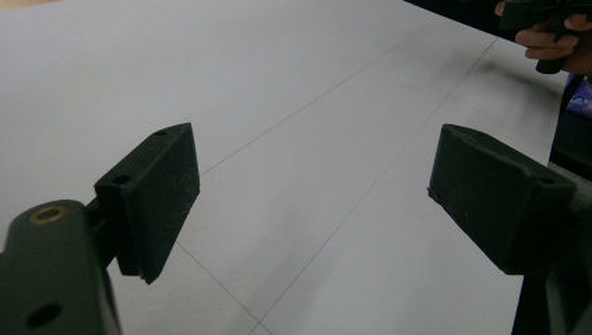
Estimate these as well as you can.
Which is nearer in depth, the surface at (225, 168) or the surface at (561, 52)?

the surface at (225, 168)

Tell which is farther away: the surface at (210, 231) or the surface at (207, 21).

the surface at (207, 21)

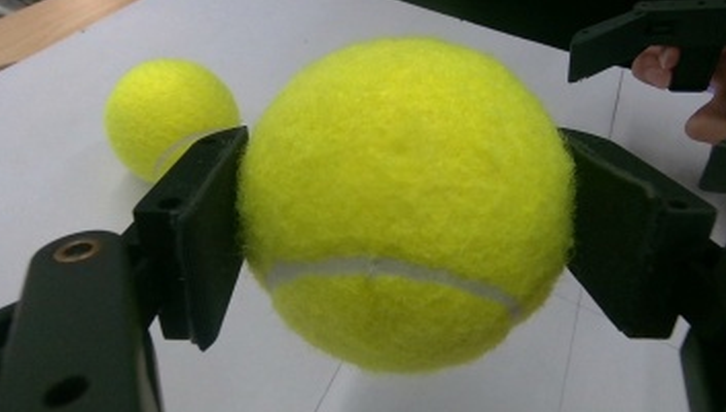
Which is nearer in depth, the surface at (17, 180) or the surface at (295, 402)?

the surface at (295, 402)

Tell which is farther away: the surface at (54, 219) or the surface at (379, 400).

the surface at (54, 219)

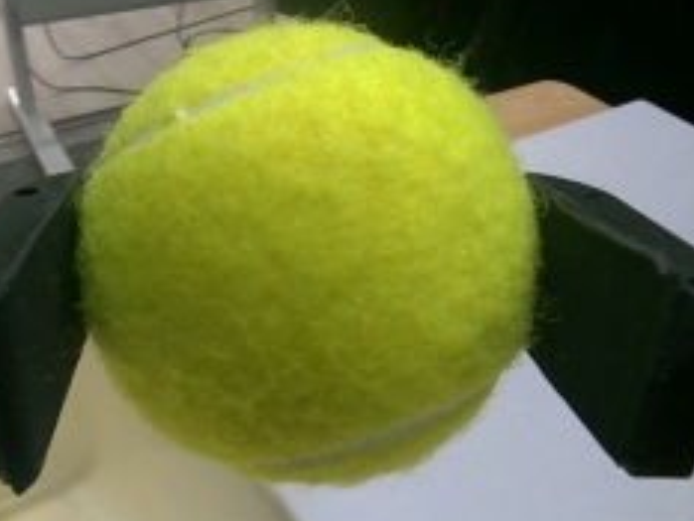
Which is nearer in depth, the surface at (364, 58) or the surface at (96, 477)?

the surface at (364, 58)

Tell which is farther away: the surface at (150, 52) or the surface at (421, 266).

the surface at (150, 52)

